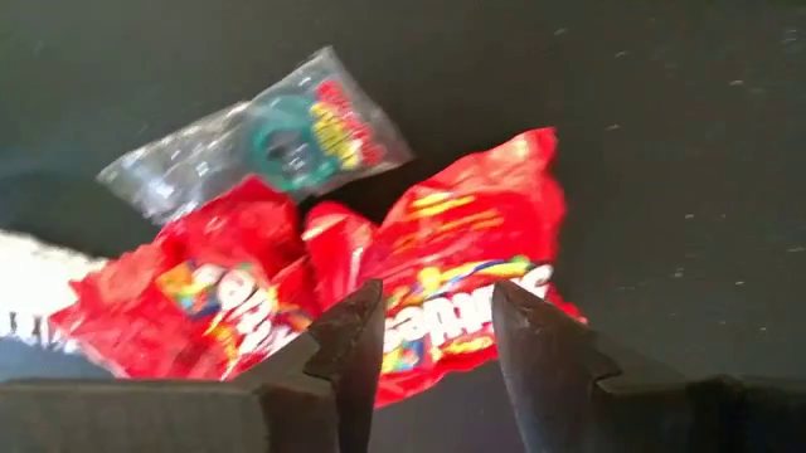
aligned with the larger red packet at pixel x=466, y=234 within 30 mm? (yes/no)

yes

